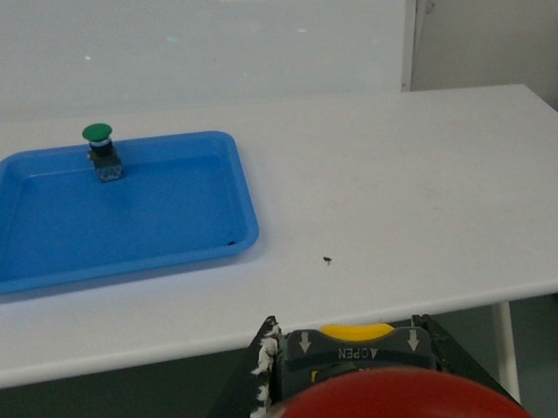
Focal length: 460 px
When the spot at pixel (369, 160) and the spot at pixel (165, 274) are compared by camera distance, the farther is the spot at pixel (369, 160).
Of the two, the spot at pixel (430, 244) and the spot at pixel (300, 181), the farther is the spot at pixel (300, 181).
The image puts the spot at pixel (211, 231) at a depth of 59.2 centimeters.
